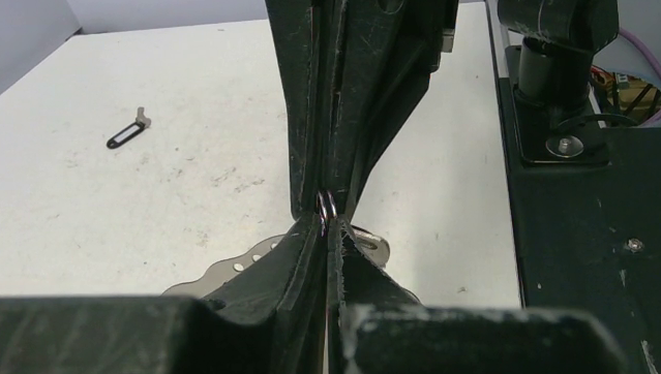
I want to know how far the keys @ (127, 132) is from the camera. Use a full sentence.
The keys @ (127, 132) lies at roughly 0.531 m from the camera.

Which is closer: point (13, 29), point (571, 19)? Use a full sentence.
Of point (13, 29) and point (571, 19), the shallower in depth is point (571, 19).

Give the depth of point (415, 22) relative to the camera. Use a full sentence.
Point (415, 22) has a depth from the camera of 0.158 m.

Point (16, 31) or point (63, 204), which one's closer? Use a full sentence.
For point (63, 204) versus point (16, 31), closer to the camera is point (63, 204).

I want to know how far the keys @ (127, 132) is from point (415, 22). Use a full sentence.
Point (415, 22) lies at a distance from the keys @ (127, 132) of about 0.460 m.

